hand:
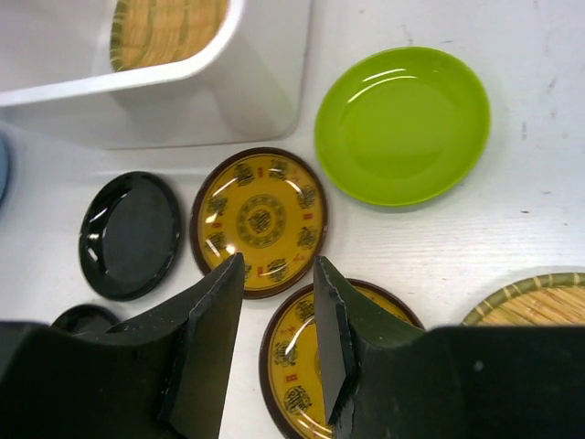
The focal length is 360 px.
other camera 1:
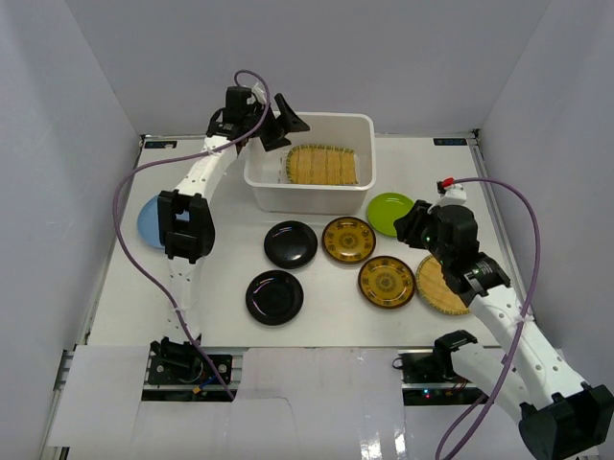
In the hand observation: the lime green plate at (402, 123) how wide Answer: ~150 millimeters
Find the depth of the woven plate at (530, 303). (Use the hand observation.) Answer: ~254 millimeters
